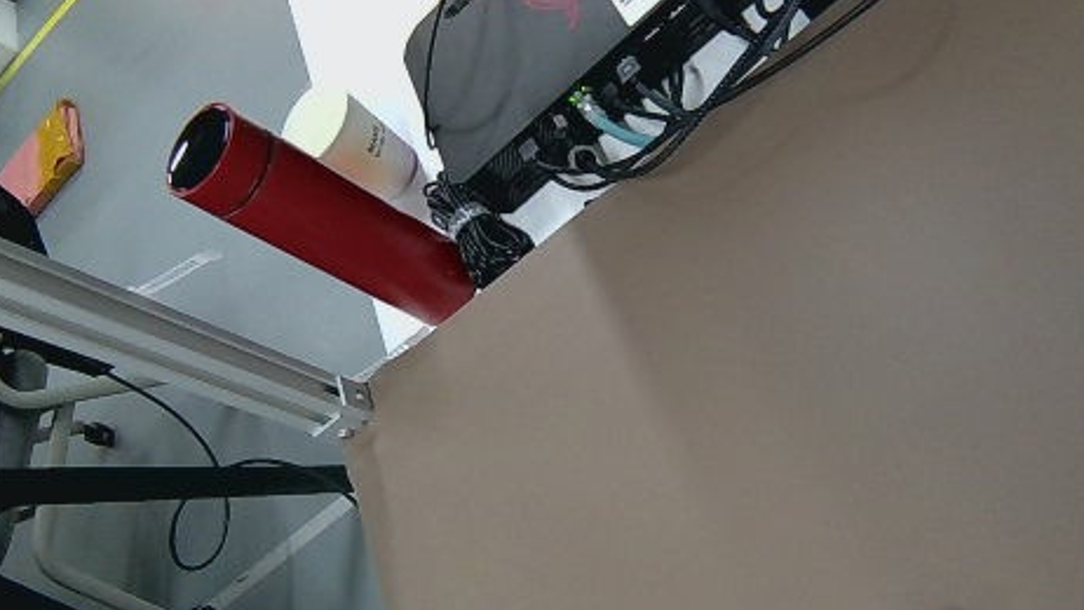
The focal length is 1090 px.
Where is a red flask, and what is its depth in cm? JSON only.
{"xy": [317, 205], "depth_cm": 69.4}
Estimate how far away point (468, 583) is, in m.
0.623
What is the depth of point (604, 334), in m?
0.625
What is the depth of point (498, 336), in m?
0.674
